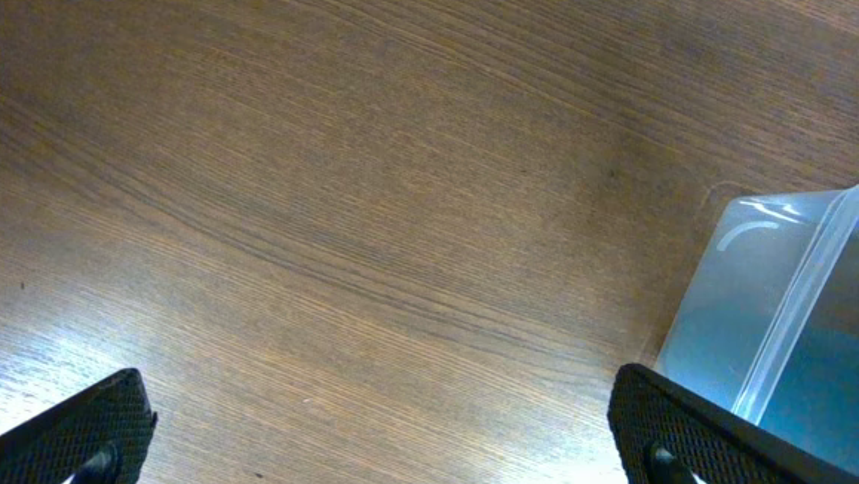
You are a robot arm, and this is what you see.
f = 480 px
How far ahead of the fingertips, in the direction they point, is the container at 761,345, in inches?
3.7 in
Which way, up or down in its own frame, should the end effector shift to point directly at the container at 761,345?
down
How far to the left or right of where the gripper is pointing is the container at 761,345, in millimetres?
right 168 mm
